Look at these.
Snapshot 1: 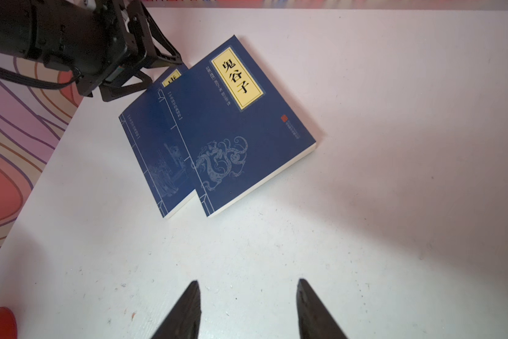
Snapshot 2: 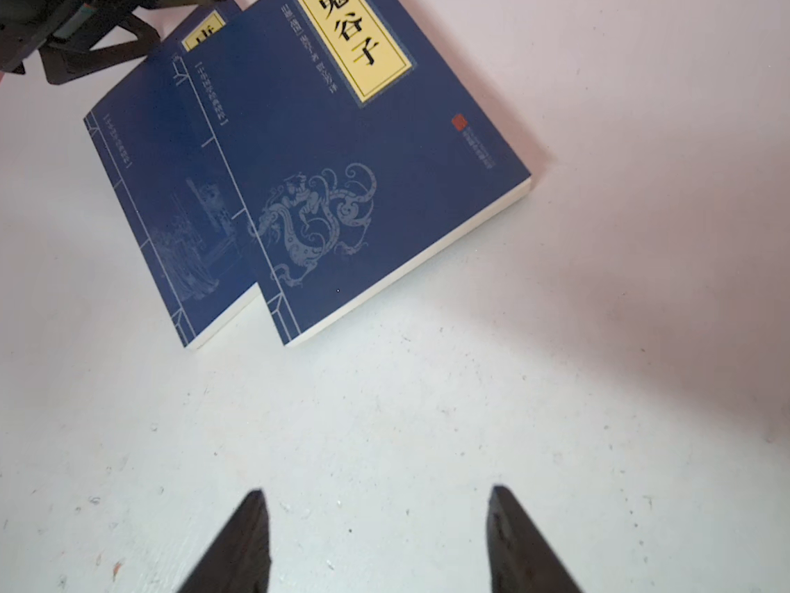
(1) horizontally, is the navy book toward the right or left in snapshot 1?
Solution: left
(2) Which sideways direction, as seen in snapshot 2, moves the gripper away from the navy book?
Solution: right
